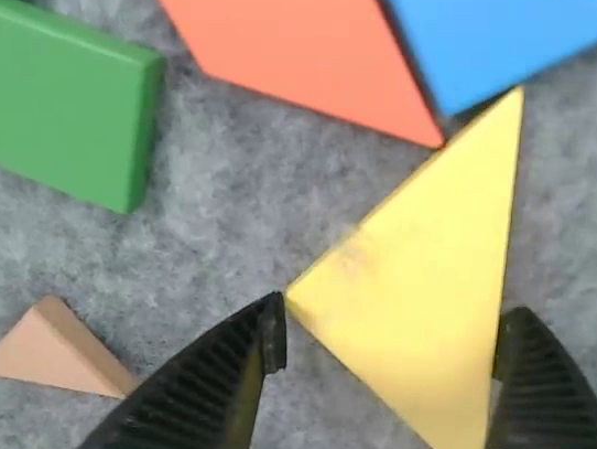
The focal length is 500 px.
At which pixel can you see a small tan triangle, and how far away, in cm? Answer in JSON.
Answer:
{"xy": [55, 353], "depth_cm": 13.4}

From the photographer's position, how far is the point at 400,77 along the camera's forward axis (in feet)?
0.28

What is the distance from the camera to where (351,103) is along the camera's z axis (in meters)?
0.09

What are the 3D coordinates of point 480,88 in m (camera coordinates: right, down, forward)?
(0.031, -0.023, 0.084)

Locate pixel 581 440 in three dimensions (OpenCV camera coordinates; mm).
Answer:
(46, 35, 78)

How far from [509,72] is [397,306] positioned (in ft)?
0.17

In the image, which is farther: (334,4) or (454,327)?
(454,327)

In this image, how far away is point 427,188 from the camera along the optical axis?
9.6cm

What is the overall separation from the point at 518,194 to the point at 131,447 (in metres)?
0.08

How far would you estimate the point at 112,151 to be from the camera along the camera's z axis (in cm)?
10.5

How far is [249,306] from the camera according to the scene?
4.59 inches

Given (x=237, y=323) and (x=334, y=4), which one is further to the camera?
(x=237, y=323)

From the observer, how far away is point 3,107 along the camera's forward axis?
0.347ft

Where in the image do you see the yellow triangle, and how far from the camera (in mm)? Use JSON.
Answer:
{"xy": [435, 287], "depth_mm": 104}

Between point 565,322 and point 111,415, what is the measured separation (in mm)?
93

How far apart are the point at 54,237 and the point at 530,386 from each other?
0.376 ft

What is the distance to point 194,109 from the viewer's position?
106mm

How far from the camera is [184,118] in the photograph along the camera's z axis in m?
0.11
